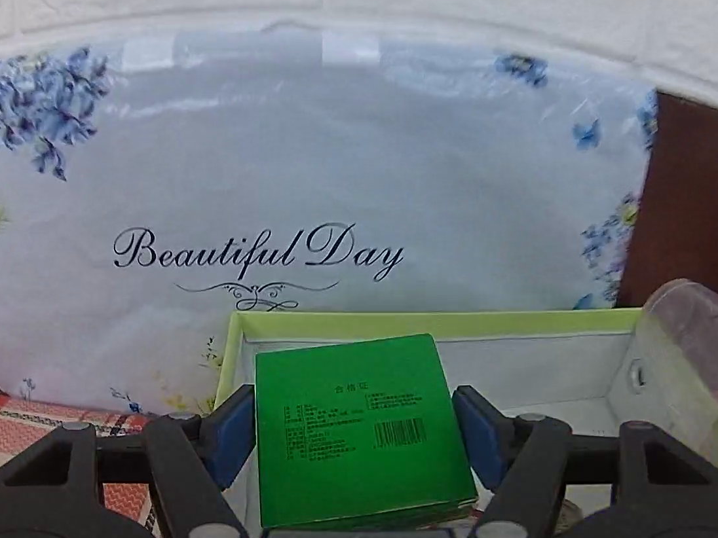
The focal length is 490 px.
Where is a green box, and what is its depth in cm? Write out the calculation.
Location: (358, 431)
Edge pixels: (258, 449), (456, 425)
Apparent span = √((456 − 258)² + (449 − 425)²) = 199 px
Real span ≈ 5.5 cm
Depth = focal length × real span ÷ apparent span = 490 × 5.5 ÷ 199 = 13.5 cm
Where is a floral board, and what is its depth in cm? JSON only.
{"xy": [114, 197], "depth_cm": 24.9}
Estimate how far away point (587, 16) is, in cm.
23.5
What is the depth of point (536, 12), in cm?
23.5
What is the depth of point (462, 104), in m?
0.238
